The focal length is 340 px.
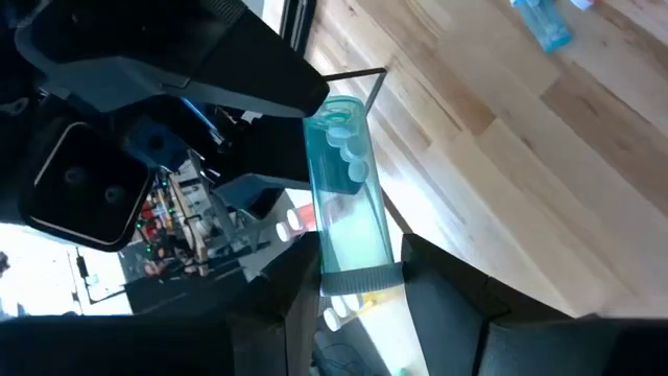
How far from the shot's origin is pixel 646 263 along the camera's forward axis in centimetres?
29.9

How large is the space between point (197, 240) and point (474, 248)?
3494 mm

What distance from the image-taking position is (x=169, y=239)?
3.669m

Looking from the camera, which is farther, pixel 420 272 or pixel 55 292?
pixel 55 292

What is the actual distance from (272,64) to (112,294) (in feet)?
13.663

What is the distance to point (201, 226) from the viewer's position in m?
3.542

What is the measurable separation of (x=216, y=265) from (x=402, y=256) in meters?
3.934

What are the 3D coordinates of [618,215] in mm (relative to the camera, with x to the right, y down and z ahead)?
(258, 23, 305)

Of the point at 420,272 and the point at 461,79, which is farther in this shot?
the point at 461,79

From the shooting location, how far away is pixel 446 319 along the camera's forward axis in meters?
0.075

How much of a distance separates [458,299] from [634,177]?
320 mm

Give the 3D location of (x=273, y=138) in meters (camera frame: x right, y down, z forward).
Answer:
(-0.029, -0.024, 0.158)

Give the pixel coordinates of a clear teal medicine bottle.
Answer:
[350,198]

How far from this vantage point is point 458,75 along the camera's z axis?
399 mm

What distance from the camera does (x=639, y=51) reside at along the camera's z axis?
0.858ft

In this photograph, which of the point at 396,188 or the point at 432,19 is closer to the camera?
the point at 432,19

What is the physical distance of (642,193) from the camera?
0.286m

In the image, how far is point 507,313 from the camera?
5.9cm
